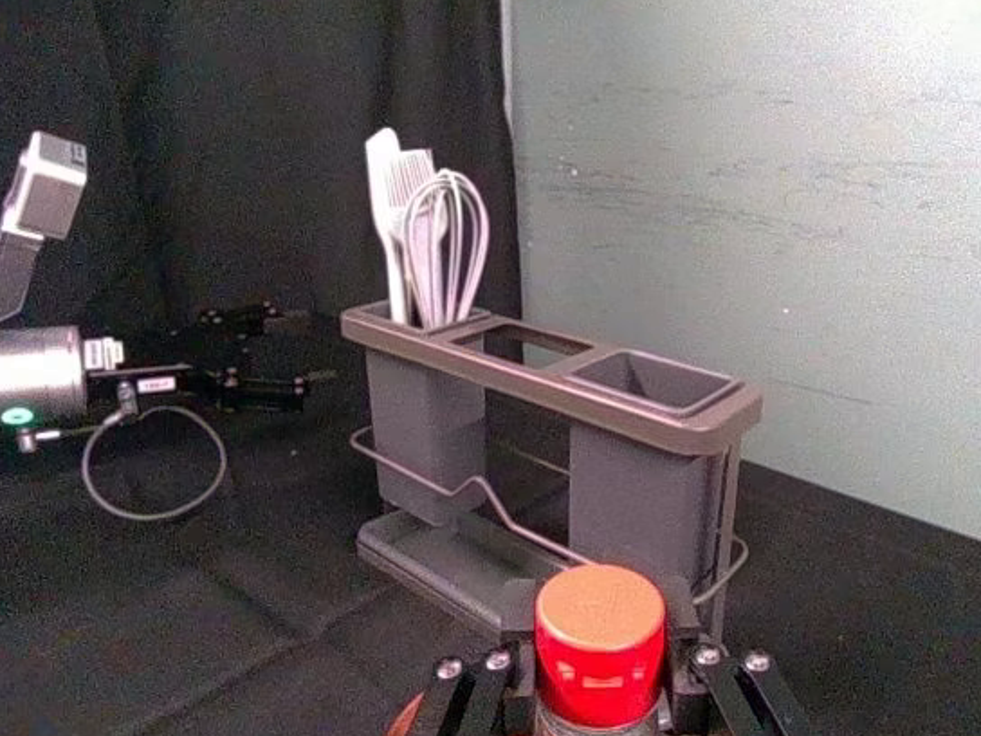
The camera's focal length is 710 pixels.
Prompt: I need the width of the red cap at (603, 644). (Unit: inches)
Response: That'd be about 1.0 in.

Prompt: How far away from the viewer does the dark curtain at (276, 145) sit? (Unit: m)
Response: That's 0.904 m.

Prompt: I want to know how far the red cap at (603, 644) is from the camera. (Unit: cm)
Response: Maybe 13.2 cm.

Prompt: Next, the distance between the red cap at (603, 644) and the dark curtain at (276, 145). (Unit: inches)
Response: Looks like 35.6 in.

